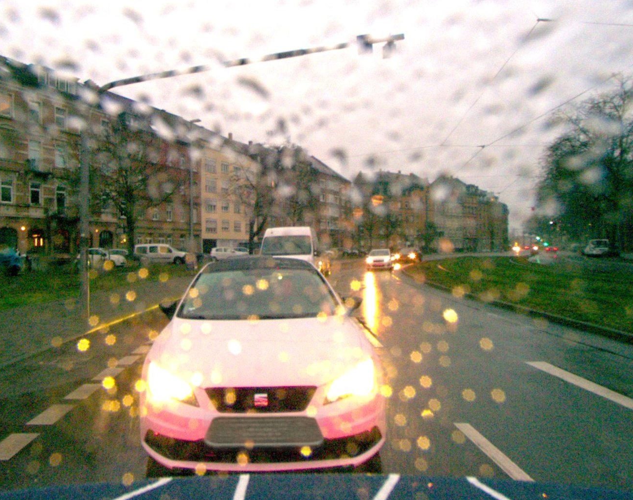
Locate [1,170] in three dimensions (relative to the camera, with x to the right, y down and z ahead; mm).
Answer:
(-26175, -6616, 33000)

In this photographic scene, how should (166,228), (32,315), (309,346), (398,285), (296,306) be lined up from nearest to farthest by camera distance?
(309,346), (296,306), (32,315), (398,285), (166,228)

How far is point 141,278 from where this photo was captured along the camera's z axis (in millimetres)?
21431

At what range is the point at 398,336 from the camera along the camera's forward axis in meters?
8.40

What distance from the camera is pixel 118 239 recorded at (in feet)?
145

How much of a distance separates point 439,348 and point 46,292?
14.1 m

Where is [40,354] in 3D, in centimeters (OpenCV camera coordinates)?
(-463, 176, 674)

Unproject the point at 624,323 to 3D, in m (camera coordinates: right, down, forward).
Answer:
(5.50, 1.35, 9.15)

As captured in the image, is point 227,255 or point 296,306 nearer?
point 296,306

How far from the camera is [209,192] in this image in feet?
191

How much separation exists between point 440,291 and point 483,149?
26.8ft

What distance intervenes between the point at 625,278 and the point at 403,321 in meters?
14.7

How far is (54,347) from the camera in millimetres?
7288

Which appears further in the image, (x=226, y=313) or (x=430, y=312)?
(x=430, y=312)

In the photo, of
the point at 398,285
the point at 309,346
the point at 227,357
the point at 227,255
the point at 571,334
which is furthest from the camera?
the point at 227,255

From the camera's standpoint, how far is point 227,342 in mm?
3445

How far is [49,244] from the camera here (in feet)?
121

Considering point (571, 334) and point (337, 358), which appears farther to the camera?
point (571, 334)

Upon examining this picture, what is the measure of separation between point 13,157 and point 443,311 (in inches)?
1489

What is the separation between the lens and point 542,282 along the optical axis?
18744 millimetres

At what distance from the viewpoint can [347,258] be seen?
54329mm

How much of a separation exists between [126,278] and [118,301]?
375 inches

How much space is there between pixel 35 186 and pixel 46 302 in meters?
36.4
